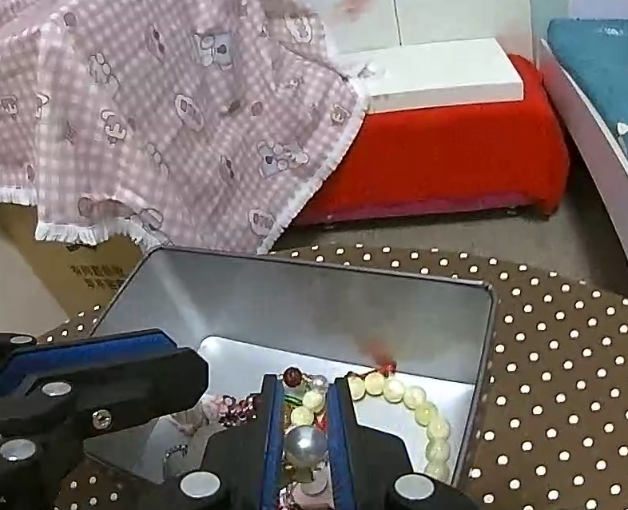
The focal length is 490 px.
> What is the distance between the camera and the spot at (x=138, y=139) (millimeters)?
Around 711 millimetres.
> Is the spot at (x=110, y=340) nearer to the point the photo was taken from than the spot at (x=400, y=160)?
Yes.
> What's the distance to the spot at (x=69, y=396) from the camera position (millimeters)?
Around 95 millimetres.
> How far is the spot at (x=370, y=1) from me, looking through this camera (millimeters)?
Around 1203 millimetres.
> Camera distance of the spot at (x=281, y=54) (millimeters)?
Around 1032 millimetres.
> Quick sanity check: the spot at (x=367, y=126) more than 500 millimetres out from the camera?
Yes.
